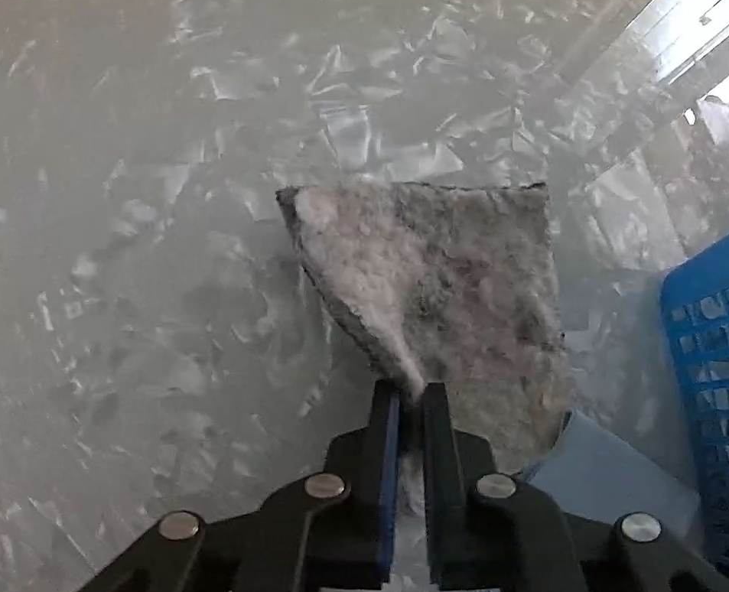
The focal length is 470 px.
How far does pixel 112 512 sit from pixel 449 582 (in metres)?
0.09

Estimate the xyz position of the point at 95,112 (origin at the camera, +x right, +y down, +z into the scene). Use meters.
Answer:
(-0.092, -0.060, 0.131)

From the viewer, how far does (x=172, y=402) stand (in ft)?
0.38

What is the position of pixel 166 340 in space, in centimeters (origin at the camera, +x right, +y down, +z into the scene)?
(-5.4, 1.3, 12.0)

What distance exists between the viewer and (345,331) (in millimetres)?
122

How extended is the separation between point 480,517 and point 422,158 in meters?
0.12

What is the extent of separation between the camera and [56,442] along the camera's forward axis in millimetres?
106

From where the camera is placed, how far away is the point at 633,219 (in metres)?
0.17

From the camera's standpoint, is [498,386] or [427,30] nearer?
[498,386]

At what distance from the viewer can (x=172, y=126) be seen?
136 mm

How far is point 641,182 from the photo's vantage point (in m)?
0.18

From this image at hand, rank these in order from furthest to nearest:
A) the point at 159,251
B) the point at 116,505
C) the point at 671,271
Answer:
the point at 671,271
the point at 159,251
the point at 116,505

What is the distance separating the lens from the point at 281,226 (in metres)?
0.14

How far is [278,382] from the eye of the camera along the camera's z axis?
125mm

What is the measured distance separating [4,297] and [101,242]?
37mm

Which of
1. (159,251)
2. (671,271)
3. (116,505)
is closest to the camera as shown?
(116,505)

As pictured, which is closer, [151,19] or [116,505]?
[116,505]

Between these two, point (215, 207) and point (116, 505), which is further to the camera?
point (215, 207)

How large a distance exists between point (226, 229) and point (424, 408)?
7.5 cm

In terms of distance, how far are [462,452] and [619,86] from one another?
0.20 meters

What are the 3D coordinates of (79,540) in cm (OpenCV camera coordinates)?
(-8.0, 6.8, 10.0)

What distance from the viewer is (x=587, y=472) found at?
131mm

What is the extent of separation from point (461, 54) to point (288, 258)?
113 millimetres
